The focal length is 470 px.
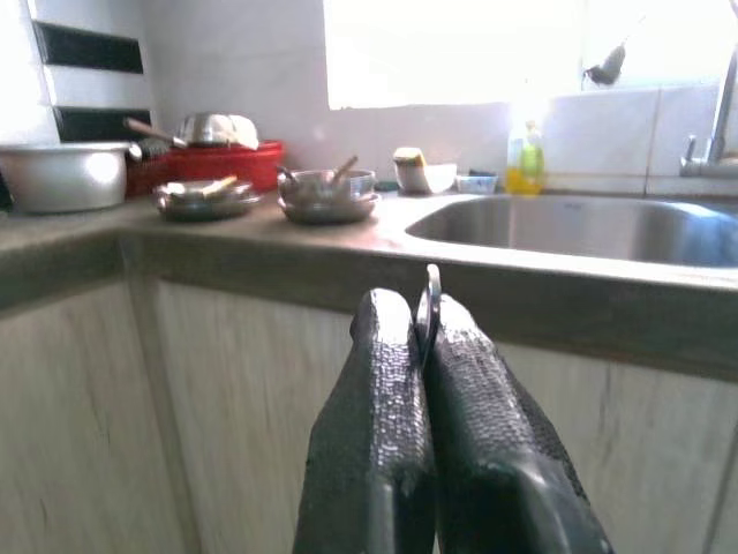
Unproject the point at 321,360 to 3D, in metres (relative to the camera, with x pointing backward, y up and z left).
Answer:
(-0.646, -0.121, 0.067)

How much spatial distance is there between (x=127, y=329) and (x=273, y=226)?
31.2 centimetres

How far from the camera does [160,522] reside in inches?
34.63

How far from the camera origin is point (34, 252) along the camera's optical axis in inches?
24.99

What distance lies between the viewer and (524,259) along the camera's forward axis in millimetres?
481

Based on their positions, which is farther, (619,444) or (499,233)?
(499,233)

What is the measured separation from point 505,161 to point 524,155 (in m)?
0.09

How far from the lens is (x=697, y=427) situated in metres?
0.44

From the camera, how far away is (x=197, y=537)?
96.8 centimetres

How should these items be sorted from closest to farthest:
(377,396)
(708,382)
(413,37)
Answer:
(377,396), (708,382), (413,37)

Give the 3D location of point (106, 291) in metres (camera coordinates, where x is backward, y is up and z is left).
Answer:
(-0.734, -0.030, 0.414)

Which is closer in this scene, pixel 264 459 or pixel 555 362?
pixel 555 362

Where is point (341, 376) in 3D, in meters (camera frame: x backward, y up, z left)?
(-0.073, -0.016, 0.004)

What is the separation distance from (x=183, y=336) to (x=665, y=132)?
911 millimetres

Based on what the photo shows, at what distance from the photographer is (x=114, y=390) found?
762 mm

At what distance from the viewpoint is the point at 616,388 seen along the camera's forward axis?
0.46m

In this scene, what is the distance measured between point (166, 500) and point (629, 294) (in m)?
0.88

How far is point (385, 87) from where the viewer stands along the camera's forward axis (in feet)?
3.73

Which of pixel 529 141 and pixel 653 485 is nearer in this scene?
pixel 653 485

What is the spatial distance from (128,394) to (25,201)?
1.364 feet

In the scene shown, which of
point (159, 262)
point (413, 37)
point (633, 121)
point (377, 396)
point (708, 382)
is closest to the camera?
point (377, 396)

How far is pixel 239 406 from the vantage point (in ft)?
2.53

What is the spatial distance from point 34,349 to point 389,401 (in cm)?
75.1
